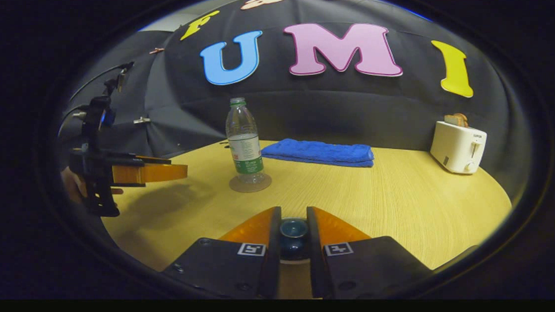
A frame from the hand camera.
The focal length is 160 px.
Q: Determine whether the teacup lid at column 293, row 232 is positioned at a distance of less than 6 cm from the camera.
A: no
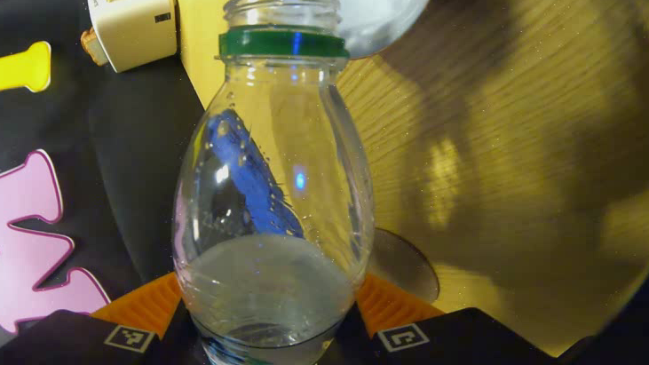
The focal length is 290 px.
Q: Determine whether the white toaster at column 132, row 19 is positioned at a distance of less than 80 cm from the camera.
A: yes
